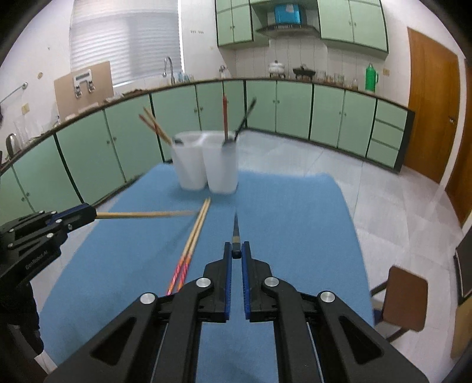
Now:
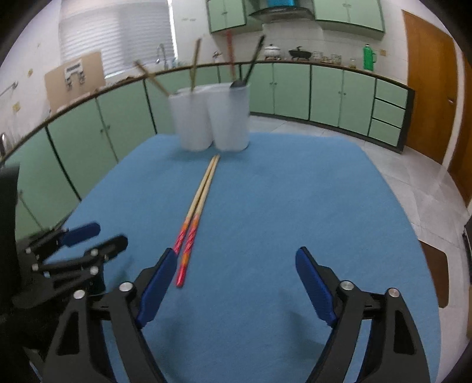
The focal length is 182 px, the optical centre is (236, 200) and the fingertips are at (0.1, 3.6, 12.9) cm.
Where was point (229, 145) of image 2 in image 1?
[220, 188]
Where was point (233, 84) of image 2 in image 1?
[225, 141]
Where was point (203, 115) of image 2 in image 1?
[199, 163]
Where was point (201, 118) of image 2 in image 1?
[197, 165]
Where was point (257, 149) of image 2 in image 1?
[246, 191]
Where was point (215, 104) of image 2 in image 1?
[209, 157]
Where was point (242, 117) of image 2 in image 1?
[231, 167]
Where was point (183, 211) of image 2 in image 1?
[179, 249]
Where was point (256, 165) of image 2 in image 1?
[243, 208]
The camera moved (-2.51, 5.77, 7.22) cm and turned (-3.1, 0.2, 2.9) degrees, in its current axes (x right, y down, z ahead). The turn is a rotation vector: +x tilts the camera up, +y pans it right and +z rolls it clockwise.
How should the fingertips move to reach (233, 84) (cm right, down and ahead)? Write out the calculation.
Match in image 1: (225, 141)
Lens distortion: too large to triangulate
Estimated depth ≈ 24.5 cm
Right of the camera ≈ -0.4 cm
Down from the camera ≈ -18.4 cm
From the fingertips = (right, down, depth) − fingertips = (-0.4, -18.4, 24.5) − (0.1, 3.6, 12.9) = (-0.5, -22.0, 11.6) cm
Is that point where the fingertips would close? no
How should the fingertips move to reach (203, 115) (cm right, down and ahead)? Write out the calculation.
Match in image 1: (199, 163)
Lens distortion: too large to triangulate
Estimated depth ≈ 29.8 cm
Right of the camera ≈ -5.8 cm
Down from the camera ≈ -15.2 cm
From the fingertips = (right, down, depth) − fingertips = (-5.8, -15.2, 29.8) − (0.1, 3.6, 12.9) = (-5.9, -18.8, 16.9) cm
Is that point where the fingertips would close? no
